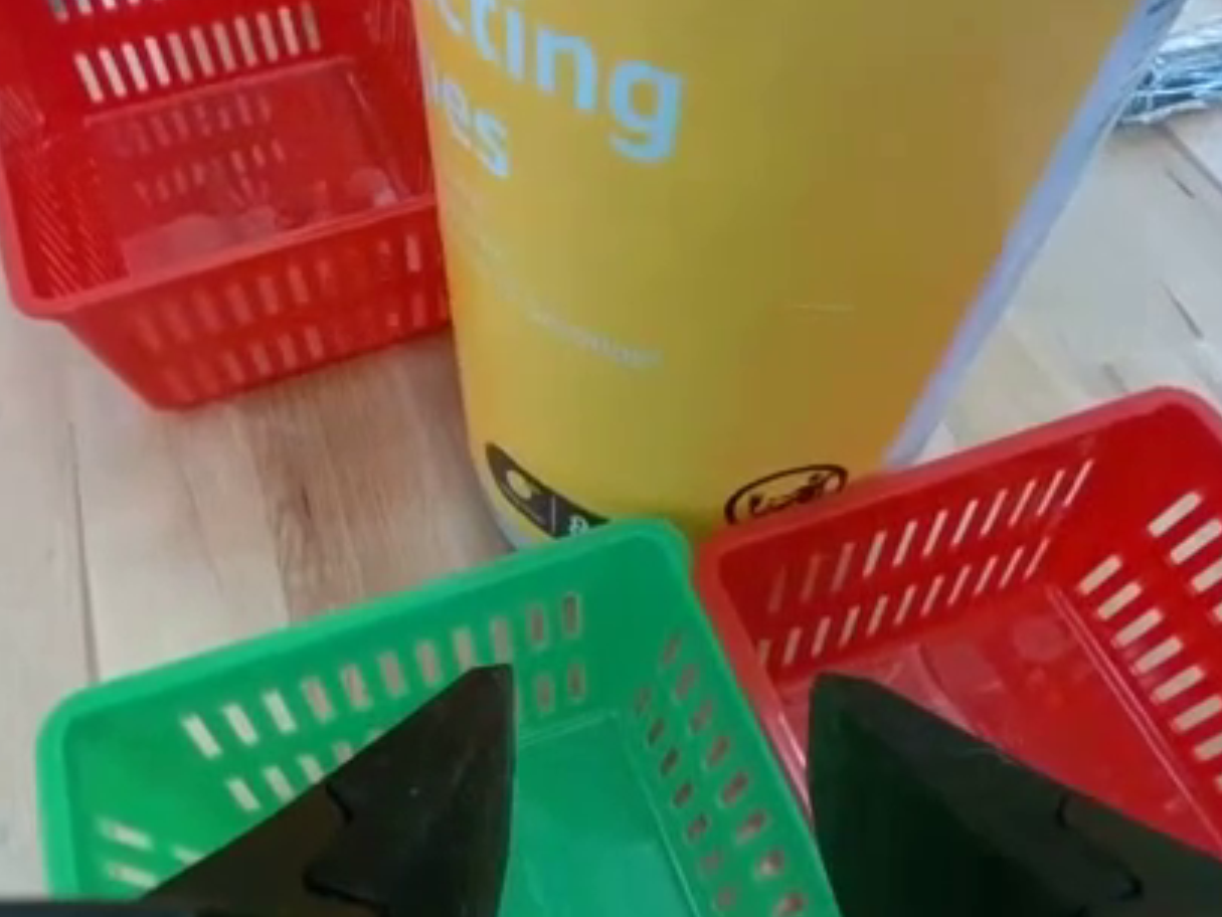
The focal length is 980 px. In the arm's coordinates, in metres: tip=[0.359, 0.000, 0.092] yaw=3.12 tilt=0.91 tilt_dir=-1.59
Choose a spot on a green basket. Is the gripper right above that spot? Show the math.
Green basket: pixel (583, 818)
Where the gripper would land: (617, 892)
Error right in the image ≈ -0.006 m
Error up in the image ≈ 0.015 m
Image right, in the arm's axes = (cos(yaw), sin(yaw)) = (cos(3.12), sin(3.12)) = (-1.000, 0.022)
Image up, in the arm's axes = (-sin(yaw), cos(yaw)) = (-0.022, -1.000)
Move = error right × image right + error up × image up = -0.006 × (-1.000, 0.022) + 0.015 × (-0.022, -1.000) = (0.006, -0.015) m
Goal = tip + move = (0.359, 0.000) + (0.006, -0.015) = (0.365, -0.015) m
Length of the move = √(0.006² + (-0.015)²) = 0.016 m
Lined up (within 0.02 m)? 0.016 < 0.02, so yes
